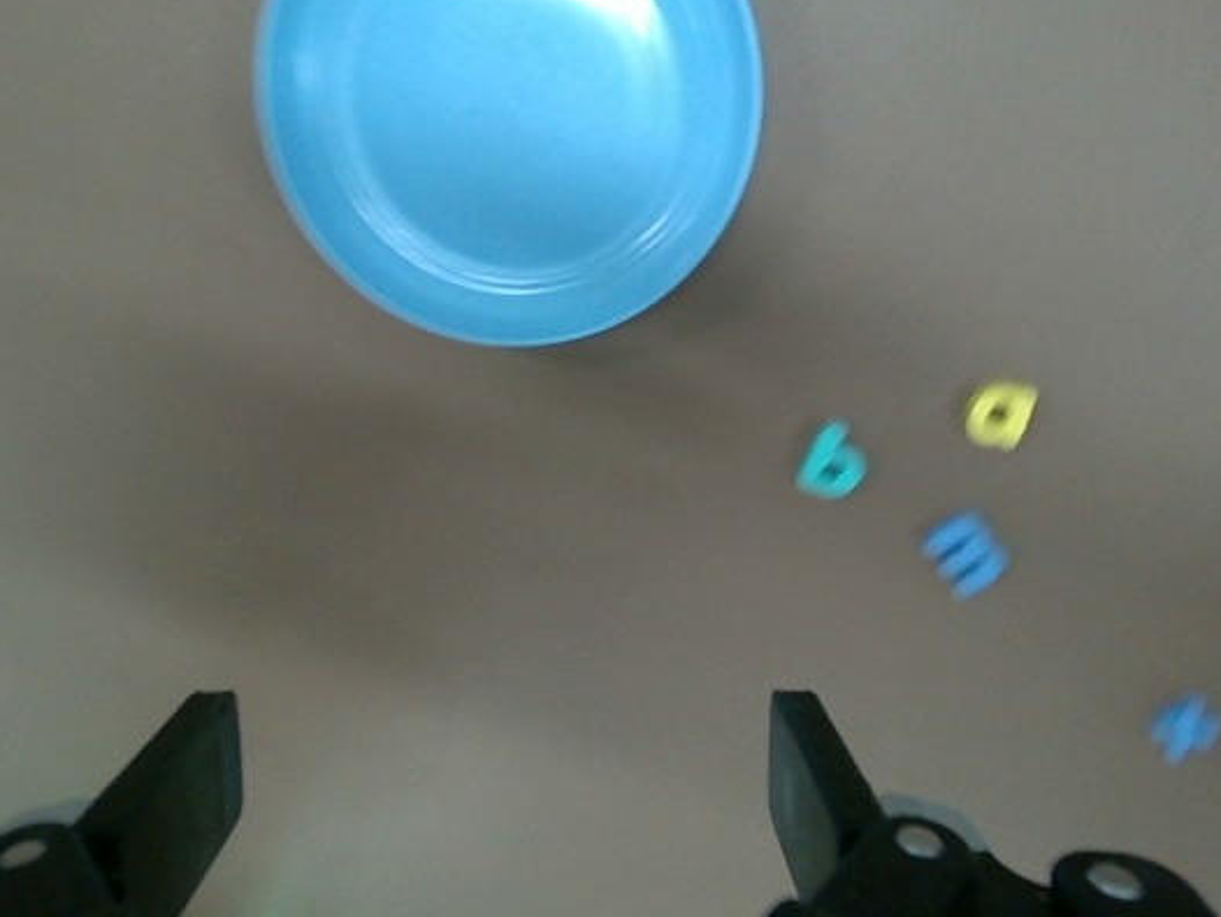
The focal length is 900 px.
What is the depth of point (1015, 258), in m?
0.38
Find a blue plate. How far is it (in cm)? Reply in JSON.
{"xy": [514, 70], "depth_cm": 36.5}
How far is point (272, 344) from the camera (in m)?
0.42
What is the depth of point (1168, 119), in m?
0.35
